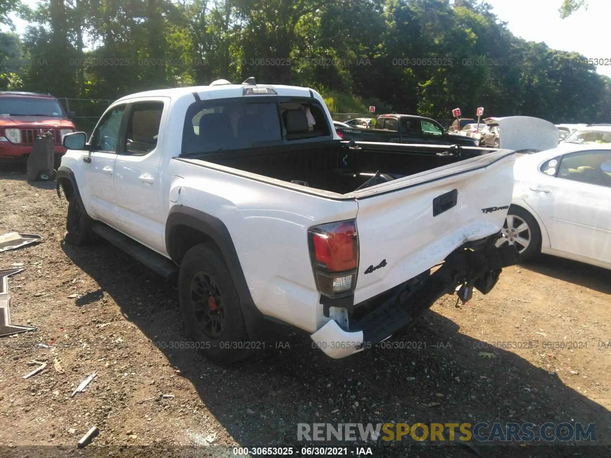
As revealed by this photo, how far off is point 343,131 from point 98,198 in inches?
328

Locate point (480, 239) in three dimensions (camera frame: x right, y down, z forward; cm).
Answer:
(125, 8, 340)

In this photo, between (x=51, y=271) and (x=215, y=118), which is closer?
(x=215, y=118)

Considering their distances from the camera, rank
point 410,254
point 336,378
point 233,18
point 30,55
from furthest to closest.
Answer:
point 233,18 > point 30,55 > point 336,378 > point 410,254

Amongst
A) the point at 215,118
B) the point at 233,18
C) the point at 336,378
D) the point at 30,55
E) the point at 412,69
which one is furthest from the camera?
the point at 412,69

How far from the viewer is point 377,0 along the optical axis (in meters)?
30.7

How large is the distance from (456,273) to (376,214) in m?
0.95

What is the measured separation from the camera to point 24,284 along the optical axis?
4.91m

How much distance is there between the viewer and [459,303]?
463 cm

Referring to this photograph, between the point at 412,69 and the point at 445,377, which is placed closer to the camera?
the point at 445,377

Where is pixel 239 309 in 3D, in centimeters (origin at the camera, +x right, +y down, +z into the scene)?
(-43, 52, 307)

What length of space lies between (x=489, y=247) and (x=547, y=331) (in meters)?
1.21

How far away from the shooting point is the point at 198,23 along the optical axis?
2497cm

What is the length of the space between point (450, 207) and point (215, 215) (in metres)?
1.52

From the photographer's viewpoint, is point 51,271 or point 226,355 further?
point 51,271

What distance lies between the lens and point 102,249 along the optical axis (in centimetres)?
599

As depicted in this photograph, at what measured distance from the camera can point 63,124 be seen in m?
11.3

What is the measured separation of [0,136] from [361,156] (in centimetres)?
963

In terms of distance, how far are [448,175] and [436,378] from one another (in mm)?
1462

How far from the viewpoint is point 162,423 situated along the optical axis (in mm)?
2924

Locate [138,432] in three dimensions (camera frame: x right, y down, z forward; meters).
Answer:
(-0.99, 1.22, 2.84)

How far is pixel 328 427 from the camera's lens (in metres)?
2.89

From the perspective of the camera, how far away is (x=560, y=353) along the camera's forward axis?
3.79 metres
